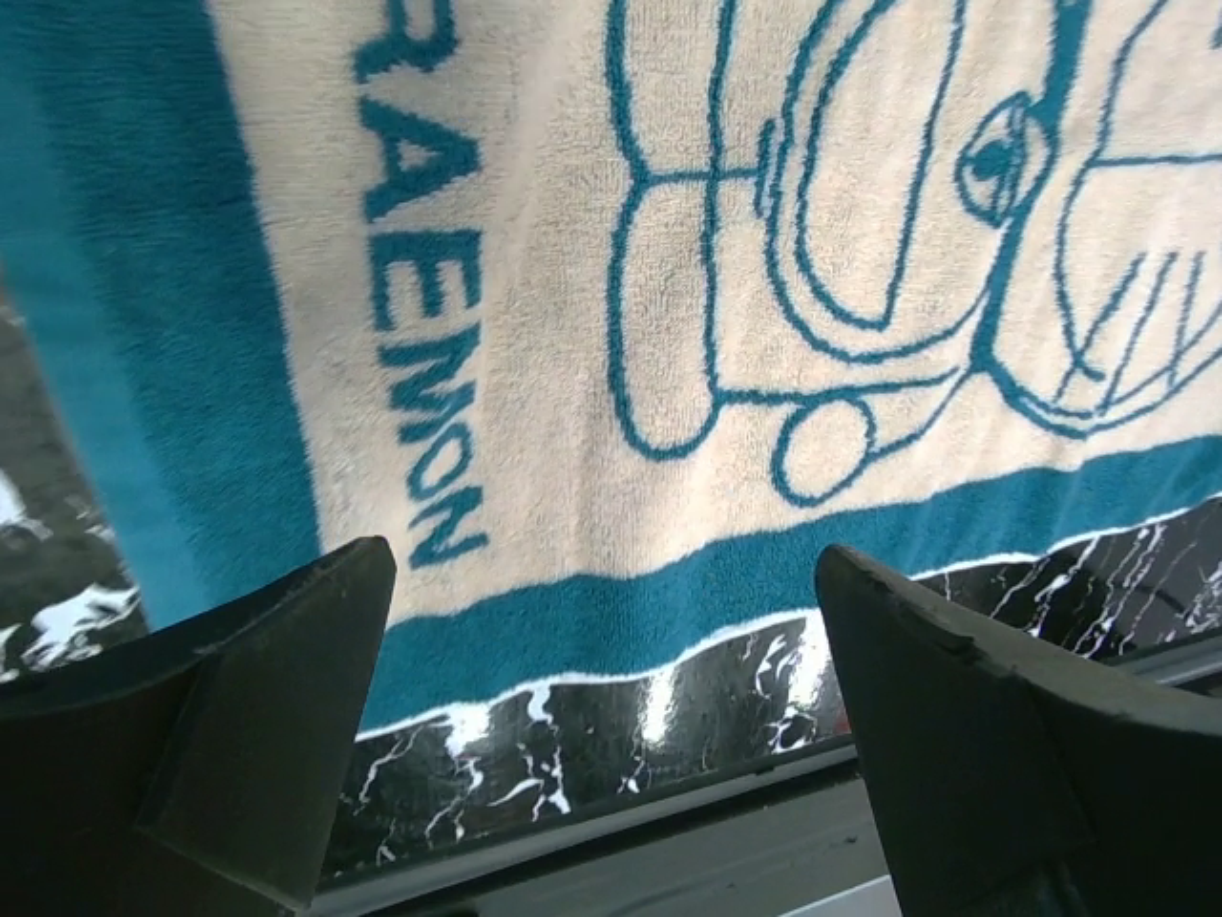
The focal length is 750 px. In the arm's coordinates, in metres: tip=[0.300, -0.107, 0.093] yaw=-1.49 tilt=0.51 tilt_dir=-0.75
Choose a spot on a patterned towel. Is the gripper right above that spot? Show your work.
Patterned towel: pixel (613, 304)
Going straight down, the gripper lands at: (500, 400)
Offset right in the image ≈ 0.034 m
Offset up in the image ≈ 0.025 m
Image right, in the arm's axes = (cos(yaw), sin(yaw)) = (cos(-1.49), sin(-1.49)) = (0.081, -0.997)
Image up, in the arm's axes = (-sin(yaw), cos(yaw)) = (0.997, 0.081)
Move = offset right × image right + offset up × image up = 0.034 × (0.081, -0.997) + 0.025 × (0.997, 0.081) = (0.028, -0.032) m
Target = tip + move = (0.300, -0.107) + (0.028, -0.032) = (0.328, -0.139) m
Length of the move = √(0.028² + (-0.032)²) = 0.043 m
Lined up (within 0.02 m)? 0.043 ≥ 0.02, so no
